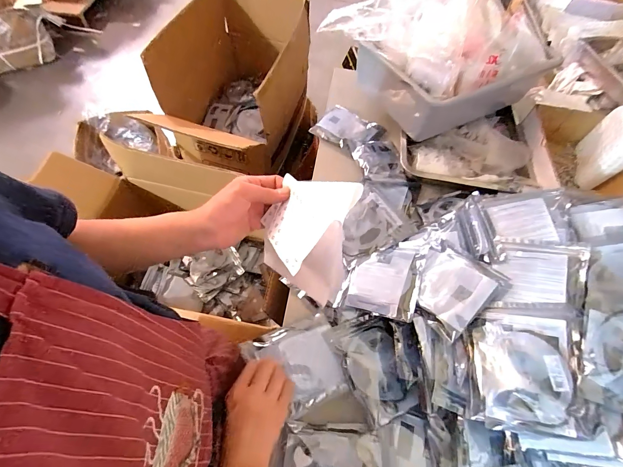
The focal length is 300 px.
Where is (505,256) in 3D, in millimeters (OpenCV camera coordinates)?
(284, 33, 440)

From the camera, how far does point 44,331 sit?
0.571 ft

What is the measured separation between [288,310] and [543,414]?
0.358m

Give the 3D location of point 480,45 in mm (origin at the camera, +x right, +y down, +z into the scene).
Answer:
(349, -386, 620)

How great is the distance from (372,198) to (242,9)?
870mm

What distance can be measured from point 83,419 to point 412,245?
1.573 feet

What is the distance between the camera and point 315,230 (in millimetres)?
327

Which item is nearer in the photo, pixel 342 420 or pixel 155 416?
pixel 155 416

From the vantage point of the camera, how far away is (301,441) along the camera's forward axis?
0.409 meters

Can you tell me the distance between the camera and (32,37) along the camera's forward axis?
6.130 ft

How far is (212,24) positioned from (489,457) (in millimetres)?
1316

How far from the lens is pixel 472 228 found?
0.498m

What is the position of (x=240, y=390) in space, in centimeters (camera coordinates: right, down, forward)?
(-9.0, 19.9, 38.3)

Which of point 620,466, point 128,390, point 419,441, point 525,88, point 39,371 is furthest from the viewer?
point 525,88

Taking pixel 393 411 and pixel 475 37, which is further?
pixel 475 37

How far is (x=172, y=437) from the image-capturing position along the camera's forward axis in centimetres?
25.3

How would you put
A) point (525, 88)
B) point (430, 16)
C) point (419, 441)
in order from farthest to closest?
1. point (525, 88)
2. point (430, 16)
3. point (419, 441)

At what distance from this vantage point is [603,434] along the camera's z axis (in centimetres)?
33.1

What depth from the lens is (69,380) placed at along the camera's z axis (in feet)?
0.585

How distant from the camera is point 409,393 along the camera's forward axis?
45.4 cm

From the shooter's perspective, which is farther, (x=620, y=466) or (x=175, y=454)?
(x=620, y=466)

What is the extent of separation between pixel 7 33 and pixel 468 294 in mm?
2794

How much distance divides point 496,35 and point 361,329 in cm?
63.9
